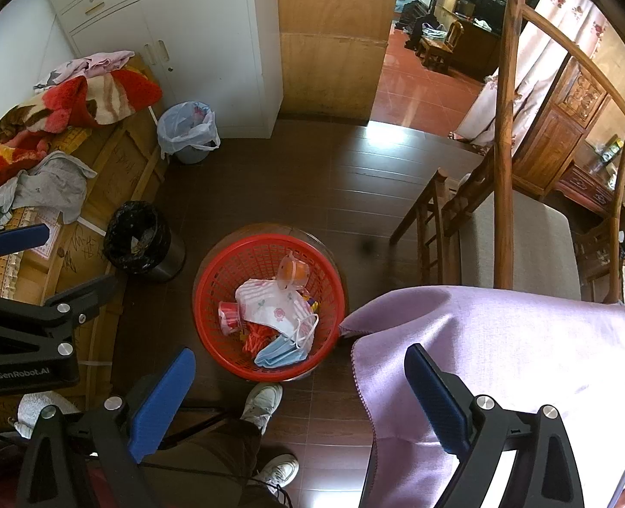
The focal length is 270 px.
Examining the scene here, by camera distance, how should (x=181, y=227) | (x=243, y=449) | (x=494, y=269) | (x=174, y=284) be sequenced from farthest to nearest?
1. (x=181, y=227)
2. (x=174, y=284)
3. (x=243, y=449)
4. (x=494, y=269)

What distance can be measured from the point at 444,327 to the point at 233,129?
127.3 centimetres

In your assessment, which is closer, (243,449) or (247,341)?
(247,341)

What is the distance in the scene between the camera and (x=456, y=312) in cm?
15.9

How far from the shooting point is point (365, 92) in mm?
1266

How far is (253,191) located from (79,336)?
901 millimetres

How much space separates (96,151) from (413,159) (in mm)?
1395

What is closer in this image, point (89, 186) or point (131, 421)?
point (131, 421)

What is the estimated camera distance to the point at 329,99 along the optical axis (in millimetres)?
1331

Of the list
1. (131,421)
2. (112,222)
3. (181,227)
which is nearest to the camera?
(131,421)

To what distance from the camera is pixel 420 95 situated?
181.0cm

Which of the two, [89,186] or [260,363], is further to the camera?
[89,186]

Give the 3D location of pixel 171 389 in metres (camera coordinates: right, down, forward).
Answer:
(-0.056, 0.053, 0.084)

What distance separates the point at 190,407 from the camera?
2.505ft

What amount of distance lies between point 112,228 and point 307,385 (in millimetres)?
873

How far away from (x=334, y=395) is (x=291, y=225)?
0.662 m

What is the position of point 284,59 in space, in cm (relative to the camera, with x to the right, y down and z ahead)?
(-13.0, -100.3, 109.4)

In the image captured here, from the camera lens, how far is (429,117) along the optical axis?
1694 millimetres

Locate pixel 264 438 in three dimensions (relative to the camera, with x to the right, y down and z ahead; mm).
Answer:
(-160, 630, 740)

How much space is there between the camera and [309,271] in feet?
1.311

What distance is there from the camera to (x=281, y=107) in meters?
1.390

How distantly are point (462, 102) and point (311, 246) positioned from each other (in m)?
2.453

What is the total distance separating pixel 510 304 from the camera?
0.163 meters
